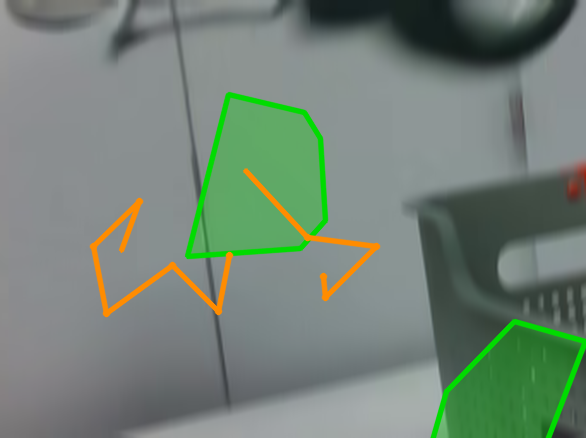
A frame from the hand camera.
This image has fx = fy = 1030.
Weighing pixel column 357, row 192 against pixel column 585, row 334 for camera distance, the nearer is pixel column 585, row 334.
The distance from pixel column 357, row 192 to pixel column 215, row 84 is 15.8cm.
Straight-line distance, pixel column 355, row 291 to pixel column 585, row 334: 52.5cm.
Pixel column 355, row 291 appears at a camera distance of 93.0cm.
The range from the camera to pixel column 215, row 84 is 86.8cm.
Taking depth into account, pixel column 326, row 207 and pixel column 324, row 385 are 16.2cm apart.
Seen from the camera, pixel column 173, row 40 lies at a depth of 85.4cm.
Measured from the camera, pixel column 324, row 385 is 93.6cm away.
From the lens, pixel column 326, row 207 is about 91.0cm away.
